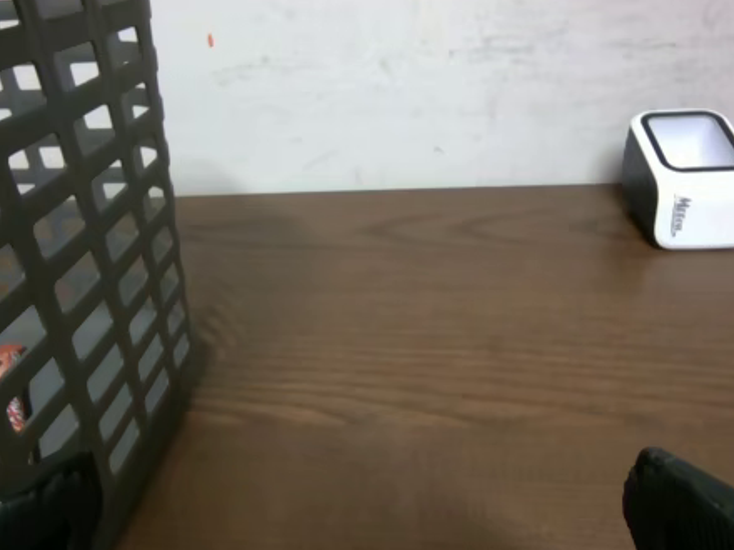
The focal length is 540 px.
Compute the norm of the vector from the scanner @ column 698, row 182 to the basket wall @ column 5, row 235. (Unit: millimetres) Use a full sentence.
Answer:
A straight line from the scanner @ column 698, row 182 to the basket wall @ column 5, row 235 would be 466 mm long.
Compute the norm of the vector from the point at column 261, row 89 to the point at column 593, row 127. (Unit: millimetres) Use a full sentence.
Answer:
A straight line from the point at column 261, row 89 to the point at column 593, row 127 would be 345 mm long.
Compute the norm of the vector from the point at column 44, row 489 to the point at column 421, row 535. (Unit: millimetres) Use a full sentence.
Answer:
A straight line from the point at column 44, row 489 to the point at column 421, row 535 would be 211 mm long.
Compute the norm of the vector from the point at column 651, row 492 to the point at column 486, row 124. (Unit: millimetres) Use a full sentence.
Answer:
A straight line from the point at column 651, row 492 to the point at column 486, row 124 would be 520 mm long.
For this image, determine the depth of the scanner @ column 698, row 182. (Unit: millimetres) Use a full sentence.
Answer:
The scanner @ column 698, row 182 sits 434 mm from the camera.
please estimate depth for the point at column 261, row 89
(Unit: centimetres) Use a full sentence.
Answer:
The point at column 261, row 89 lies at roughly 56.5 cm from the camera.
